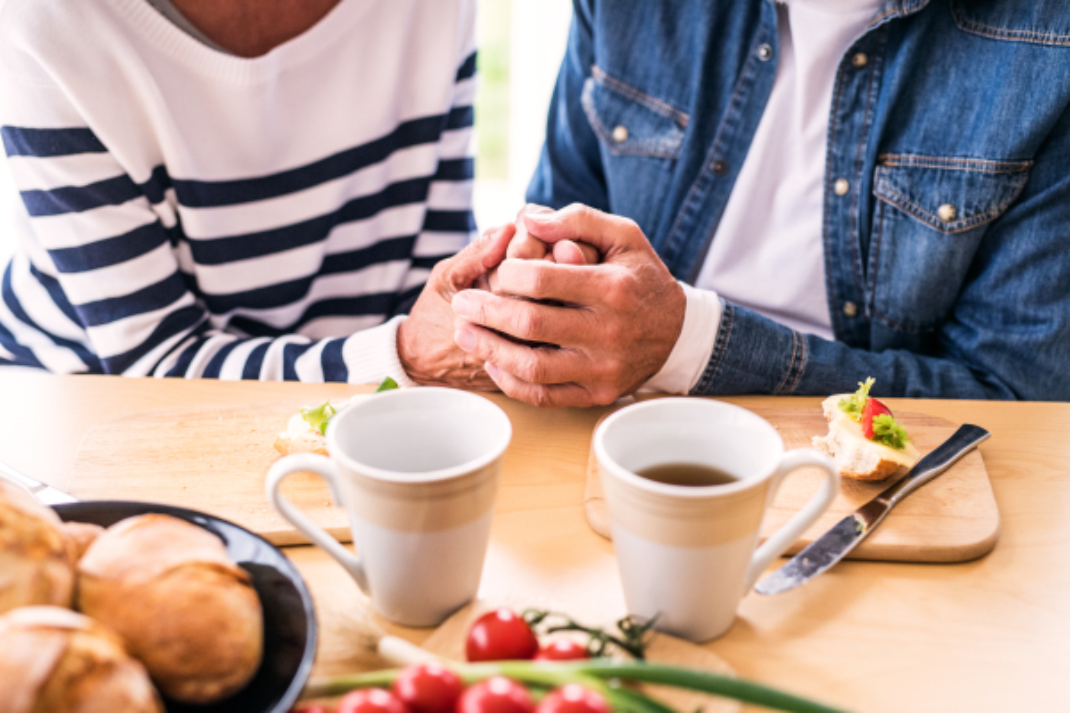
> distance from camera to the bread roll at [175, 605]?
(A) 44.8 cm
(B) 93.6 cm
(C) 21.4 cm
(A)
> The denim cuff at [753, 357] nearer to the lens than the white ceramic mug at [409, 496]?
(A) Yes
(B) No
(B)
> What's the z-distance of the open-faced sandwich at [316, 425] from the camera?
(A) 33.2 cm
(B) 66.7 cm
(B)
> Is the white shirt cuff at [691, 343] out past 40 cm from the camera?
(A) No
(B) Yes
(B)
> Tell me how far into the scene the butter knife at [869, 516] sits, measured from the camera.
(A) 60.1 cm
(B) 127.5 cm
(A)
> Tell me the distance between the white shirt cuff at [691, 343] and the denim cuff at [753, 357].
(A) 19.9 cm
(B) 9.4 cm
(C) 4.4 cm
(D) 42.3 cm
(C)
